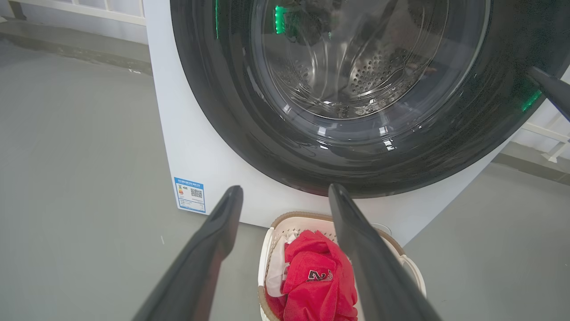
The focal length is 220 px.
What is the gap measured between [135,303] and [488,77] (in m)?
0.677

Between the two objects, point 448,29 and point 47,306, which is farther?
point 47,306

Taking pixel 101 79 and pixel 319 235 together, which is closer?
pixel 319 235

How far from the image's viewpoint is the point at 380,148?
1.174 ft

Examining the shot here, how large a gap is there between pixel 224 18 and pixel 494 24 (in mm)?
323

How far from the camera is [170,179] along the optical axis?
2.077 ft

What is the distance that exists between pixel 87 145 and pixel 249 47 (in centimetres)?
68.1

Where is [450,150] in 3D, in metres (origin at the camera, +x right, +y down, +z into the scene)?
(0.251, -0.007, 0.322)

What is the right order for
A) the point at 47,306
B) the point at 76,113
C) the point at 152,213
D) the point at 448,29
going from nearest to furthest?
the point at 448,29 < the point at 47,306 < the point at 152,213 < the point at 76,113

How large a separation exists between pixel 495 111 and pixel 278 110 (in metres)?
0.302

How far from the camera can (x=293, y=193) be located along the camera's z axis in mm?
465

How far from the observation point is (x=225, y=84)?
0.312 m

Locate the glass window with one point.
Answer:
(356,58)

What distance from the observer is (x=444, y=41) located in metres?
0.274

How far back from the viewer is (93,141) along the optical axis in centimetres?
68.1

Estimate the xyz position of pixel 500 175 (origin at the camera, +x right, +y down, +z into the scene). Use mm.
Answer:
(1092, 103, 1058)

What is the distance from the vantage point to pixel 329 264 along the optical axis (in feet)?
1.214

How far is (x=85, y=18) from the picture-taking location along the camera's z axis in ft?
3.417
